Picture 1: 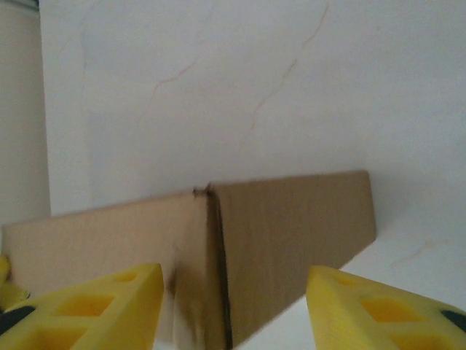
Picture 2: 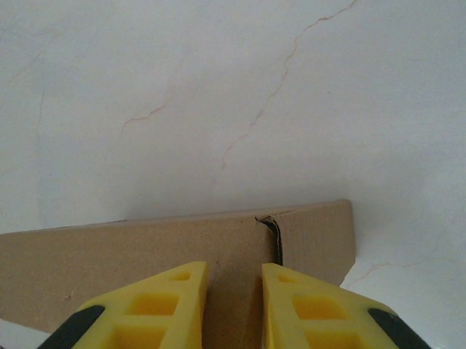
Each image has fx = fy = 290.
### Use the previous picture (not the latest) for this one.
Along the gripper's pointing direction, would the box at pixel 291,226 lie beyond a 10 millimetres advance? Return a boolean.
True

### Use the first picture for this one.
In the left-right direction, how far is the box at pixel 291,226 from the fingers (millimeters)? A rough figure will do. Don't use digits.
Twenty-two millimetres right

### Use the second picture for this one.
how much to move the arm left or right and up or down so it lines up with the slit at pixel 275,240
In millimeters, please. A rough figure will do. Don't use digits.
Thirteen millimetres right; ten millimetres up

